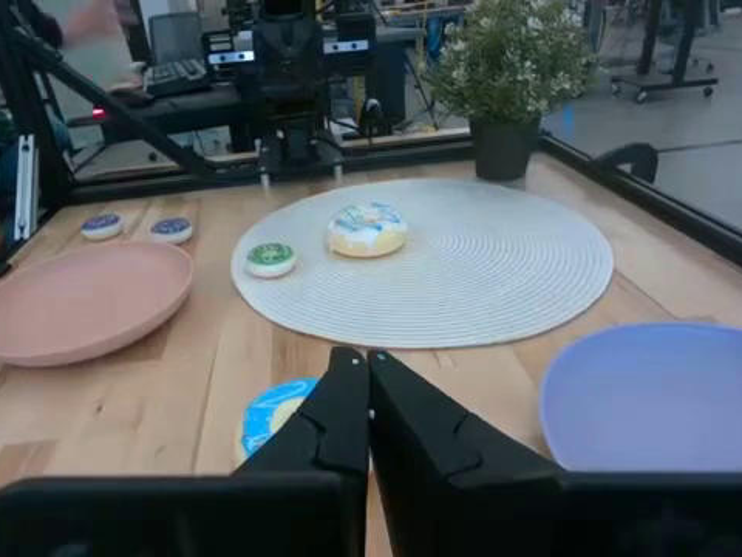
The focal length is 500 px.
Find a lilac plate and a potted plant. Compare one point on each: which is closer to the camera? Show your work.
Lilac plate: at (677, 396), depth ≈ 29.8 cm
Potted plant: at (509, 71), depth ≈ 56.7 cm
Depths: 29.8 < 56.7
Closer to the camera: lilac plate
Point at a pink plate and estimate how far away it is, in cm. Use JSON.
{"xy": [76, 307], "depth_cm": 47.0}
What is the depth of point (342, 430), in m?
0.069
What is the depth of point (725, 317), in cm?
36.7
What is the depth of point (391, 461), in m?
0.081
